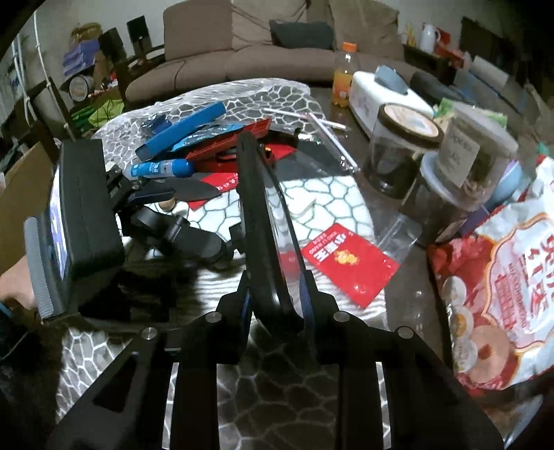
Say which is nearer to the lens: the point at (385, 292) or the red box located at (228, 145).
It's the point at (385, 292).

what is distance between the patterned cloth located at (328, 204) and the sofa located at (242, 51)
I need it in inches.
approx 46.9 in

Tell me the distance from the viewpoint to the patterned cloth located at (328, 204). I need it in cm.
Somewhere near 24.7 cm.

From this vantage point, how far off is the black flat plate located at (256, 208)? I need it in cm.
About 11.5 cm from the camera.

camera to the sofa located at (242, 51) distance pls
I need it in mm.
I'd say 919 mm.

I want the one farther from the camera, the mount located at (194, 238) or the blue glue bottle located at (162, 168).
The blue glue bottle, I'd say.

